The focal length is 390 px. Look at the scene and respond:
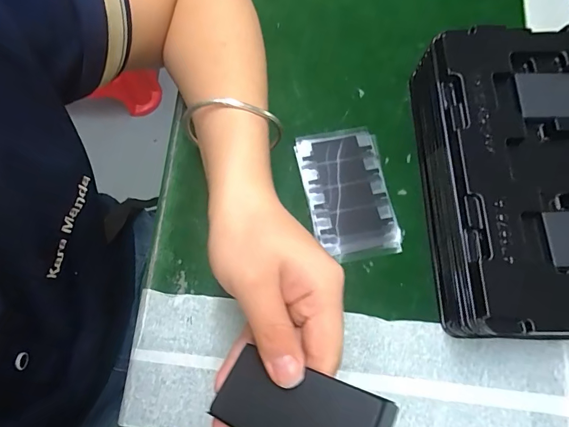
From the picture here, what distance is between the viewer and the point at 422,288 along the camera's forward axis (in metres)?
0.293

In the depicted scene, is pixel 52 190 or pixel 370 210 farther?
pixel 370 210

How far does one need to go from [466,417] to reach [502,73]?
0.239 m

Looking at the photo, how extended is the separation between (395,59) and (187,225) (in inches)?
9.29

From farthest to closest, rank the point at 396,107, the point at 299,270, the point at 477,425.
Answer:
the point at 396,107
the point at 477,425
the point at 299,270

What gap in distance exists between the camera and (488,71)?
0.292 metres

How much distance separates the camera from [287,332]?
6.90 inches

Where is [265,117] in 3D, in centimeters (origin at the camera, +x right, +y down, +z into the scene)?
(-1.3, -5.9, 24.8)

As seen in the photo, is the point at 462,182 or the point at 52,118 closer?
the point at 52,118

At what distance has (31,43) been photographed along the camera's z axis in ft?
0.666

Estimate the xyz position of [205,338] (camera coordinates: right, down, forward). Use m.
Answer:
(-0.057, 0.090, 0.270)

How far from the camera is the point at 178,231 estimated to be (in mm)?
297

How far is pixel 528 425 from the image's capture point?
0.265 m

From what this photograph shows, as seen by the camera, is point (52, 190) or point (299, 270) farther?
point (52, 190)

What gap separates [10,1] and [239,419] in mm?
232

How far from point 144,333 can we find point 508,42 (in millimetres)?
333

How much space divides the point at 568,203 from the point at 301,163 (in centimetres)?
18.0

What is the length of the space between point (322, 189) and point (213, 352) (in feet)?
0.490

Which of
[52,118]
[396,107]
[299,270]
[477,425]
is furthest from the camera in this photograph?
[396,107]

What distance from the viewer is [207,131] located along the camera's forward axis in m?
0.240

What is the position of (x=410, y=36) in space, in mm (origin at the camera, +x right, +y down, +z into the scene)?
(113, -159, 375)

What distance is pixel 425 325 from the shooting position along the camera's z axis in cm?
28.3

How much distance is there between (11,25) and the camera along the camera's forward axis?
193 millimetres
